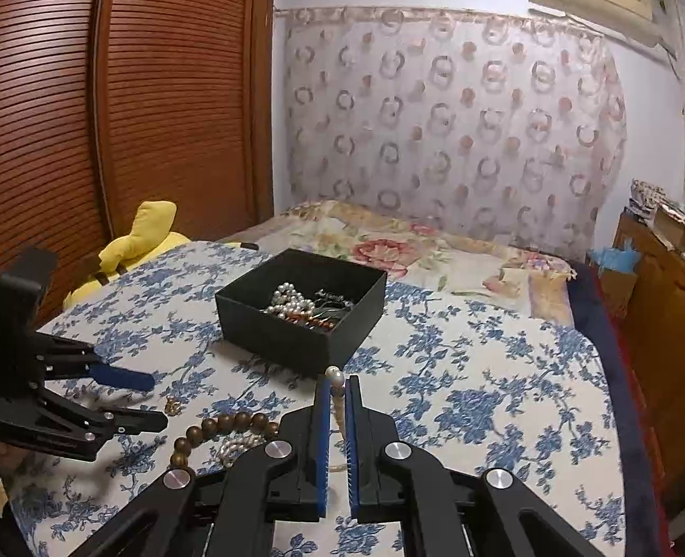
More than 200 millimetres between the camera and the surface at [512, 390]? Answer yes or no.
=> Yes
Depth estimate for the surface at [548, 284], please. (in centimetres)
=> 103.9 centimetres
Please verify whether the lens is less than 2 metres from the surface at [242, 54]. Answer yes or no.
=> Yes
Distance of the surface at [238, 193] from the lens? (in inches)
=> 53.4 inches
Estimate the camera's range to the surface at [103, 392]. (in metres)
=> 0.239 metres
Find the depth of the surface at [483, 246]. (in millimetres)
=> 1315 millimetres
